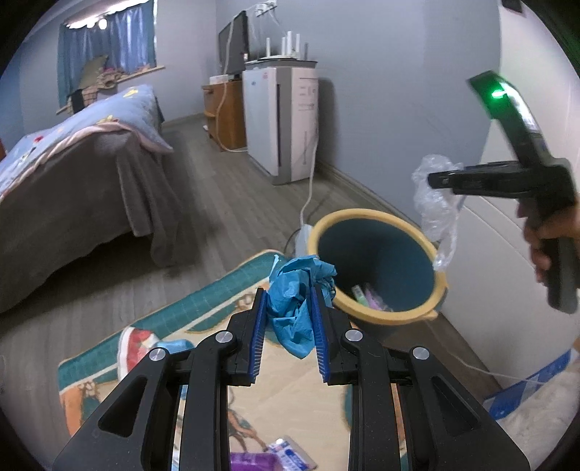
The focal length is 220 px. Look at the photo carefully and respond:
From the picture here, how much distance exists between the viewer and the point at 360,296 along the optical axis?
1.593 ft

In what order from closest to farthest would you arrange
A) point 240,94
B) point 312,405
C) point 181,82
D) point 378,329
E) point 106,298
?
point 312,405, point 378,329, point 106,298, point 240,94, point 181,82

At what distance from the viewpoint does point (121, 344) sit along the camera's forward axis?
22.8cm

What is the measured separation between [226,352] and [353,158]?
976 mm

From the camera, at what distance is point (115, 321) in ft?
1.640

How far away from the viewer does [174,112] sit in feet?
7.769

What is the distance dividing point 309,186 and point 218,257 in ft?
1.888

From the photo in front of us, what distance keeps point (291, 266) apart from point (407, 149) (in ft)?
2.398

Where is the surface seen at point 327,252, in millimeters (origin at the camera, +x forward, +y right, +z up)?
(432, 71, -26)

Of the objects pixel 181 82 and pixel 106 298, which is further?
pixel 181 82

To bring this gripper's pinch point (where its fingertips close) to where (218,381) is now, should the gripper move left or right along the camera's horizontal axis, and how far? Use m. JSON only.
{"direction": "left", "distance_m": 0.022}

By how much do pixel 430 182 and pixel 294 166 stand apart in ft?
2.899

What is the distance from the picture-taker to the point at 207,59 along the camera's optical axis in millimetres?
2092

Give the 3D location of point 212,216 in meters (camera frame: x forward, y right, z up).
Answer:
(0.882, -0.321, 0.094)

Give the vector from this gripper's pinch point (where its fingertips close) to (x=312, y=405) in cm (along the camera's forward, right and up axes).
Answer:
(8.5, 2.7, -16.7)

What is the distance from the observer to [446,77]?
0.390 m

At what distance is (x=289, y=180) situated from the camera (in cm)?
107.7

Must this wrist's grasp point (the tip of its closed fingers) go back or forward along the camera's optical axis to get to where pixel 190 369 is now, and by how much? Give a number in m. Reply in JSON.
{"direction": "back", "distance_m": 0.067}

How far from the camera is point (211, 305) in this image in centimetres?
31.0

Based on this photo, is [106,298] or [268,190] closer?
[106,298]

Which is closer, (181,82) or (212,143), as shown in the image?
(212,143)

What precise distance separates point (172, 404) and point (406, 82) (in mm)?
847

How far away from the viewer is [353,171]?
3.113 ft

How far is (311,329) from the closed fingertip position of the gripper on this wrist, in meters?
0.030

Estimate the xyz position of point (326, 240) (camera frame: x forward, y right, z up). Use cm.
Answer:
(41.9, 6.7, -0.2)

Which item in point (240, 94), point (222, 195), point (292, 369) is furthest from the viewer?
point (240, 94)

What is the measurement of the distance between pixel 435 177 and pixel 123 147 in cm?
68.4
